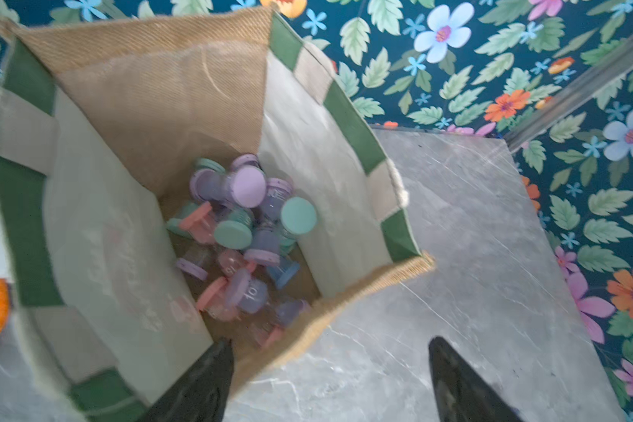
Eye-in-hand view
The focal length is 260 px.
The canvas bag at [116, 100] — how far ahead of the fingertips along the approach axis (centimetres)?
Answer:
About 16.5 centimetres.
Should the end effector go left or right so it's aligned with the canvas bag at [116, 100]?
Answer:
Left.
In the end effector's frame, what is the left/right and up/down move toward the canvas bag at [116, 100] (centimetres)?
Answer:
Left by 18.2 centimetres / up by 6.4 centimetres.
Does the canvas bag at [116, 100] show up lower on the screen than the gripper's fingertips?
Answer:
No.
